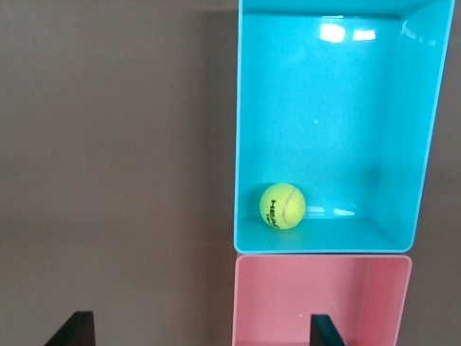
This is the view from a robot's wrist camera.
The camera depth at the blue bin is 46.6cm.
For the ball, the width is 6.8cm.
From the viewpoint of this photo, the ball is 52.8cm away.
